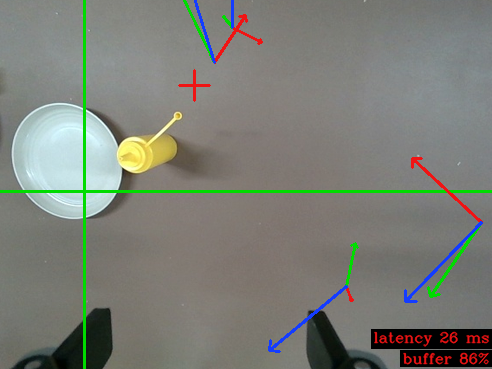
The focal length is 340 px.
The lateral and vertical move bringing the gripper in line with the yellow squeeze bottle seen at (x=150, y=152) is 96 mm left and 85 mm up.
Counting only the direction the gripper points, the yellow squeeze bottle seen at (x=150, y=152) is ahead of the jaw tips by 288 mm.
